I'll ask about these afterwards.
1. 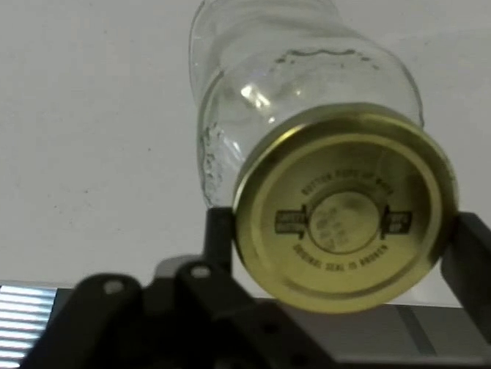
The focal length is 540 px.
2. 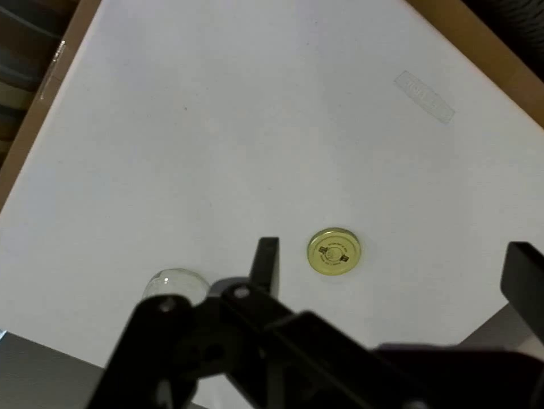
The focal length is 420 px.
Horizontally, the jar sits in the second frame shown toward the left.
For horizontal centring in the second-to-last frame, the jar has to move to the left.
